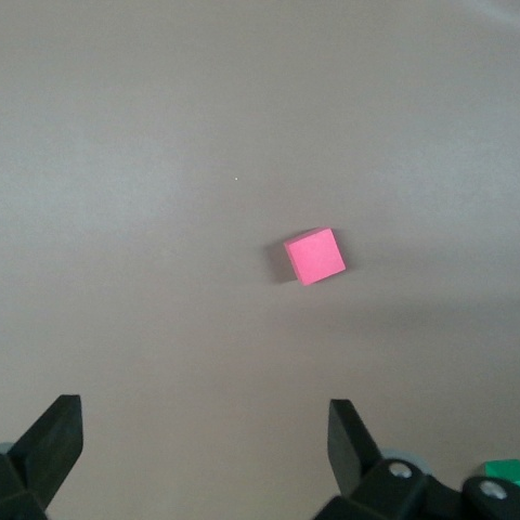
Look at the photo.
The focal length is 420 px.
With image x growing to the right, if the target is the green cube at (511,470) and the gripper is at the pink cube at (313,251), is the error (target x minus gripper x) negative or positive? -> positive
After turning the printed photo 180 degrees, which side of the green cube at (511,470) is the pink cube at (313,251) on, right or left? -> right
